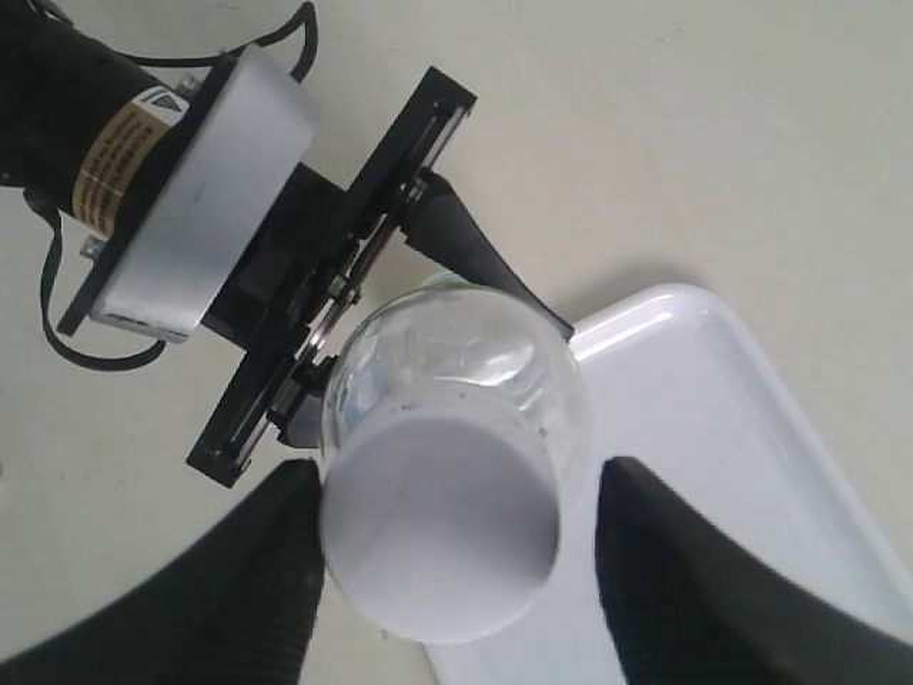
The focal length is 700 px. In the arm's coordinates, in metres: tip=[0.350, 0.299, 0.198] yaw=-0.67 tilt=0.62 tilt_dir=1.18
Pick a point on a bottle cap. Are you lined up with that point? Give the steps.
Bottle cap: pixel (440, 530)
Going straight down, the gripper lands at: (463, 513)
Error right in the picture ~ 0.000 m
Error up in the picture ~ -0.001 m
Picture right, in the arm's axes = (cos(yaw), sin(yaw)) = (cos(-0.67), sin(-0.67)) = (0.784, -0.621)
Picture up, in the arm's axes = (-sin(yaw), cos(yaw)) = (0.621, 0.784)
Move = error right * picture right + error up * picture up = 0.000 * (0.784, -0.621) + (-0.001) * (0.621, 0.784) = (-0.001, -0.001) m
New position = tip + move = (0.350, 0.299) + (-0.001, -0.001) = (0.349, 0.298) m
Length of the move = sqrt((-0.001)**2 + (-0.001)**2) = 0.001 m
Lined up (within 0.02 m)? 0.001 < 0.02, so yes
